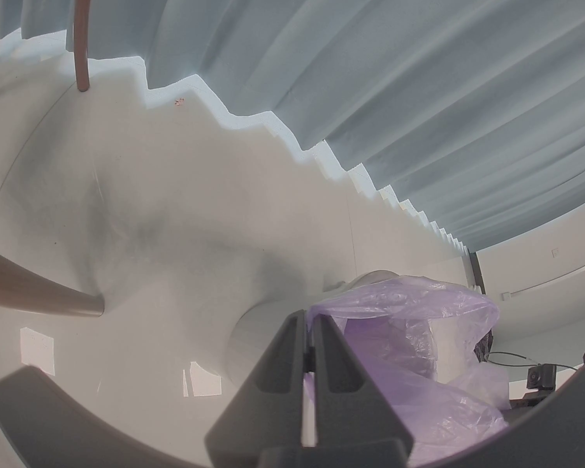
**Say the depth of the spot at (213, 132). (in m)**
0.410 m

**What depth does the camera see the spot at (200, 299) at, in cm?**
31.8 cm

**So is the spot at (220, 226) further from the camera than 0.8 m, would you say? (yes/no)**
No

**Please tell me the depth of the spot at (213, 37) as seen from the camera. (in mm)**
298 mm

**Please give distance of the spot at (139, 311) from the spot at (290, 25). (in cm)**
56.3 cm

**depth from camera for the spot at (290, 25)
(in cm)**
26.9 cm

